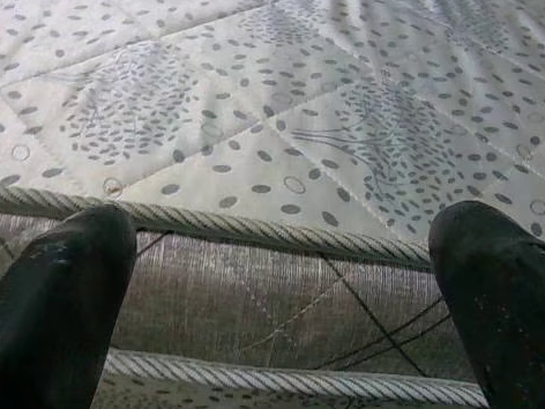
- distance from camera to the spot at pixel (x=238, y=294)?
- 199 mm
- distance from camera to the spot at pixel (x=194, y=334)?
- 205 mm
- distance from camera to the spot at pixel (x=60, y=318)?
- 64 mm
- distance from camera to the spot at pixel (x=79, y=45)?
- 275 mm
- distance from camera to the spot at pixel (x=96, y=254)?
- 78 mm
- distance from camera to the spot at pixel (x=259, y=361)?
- 215 mm
